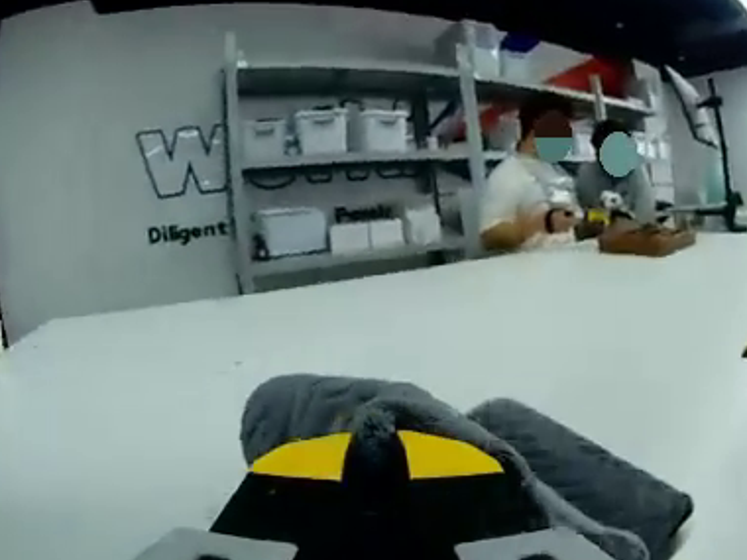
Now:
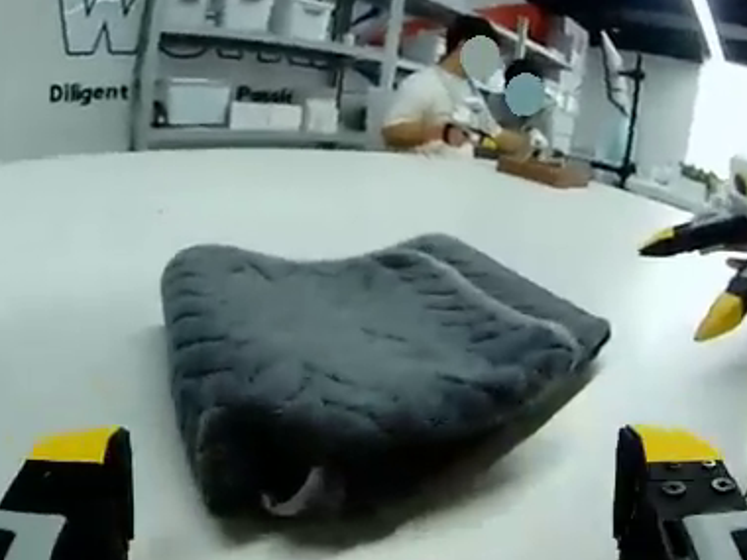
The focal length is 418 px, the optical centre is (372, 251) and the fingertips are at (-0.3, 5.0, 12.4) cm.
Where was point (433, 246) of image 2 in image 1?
[498, 416]
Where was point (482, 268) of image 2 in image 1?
[548, 443]
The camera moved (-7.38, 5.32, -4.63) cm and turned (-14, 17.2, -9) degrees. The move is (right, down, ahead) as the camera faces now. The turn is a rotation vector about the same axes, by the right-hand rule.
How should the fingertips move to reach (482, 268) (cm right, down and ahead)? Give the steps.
Match in image 1: (548, 443)
Lens distortion: too large to triangulate
Depth by eye ≈ 32.7 cm
Right of the camera ≈ 8.9 cm
Down from the camera ≈ 1.3 cm
Offset = (right, down, depth) - fingertips = (8.9, 1.3, 32.7) - (-0.3, 5.0, 12.4) = (9.2, -3.7, 20.3) cm
Between the fingers? no
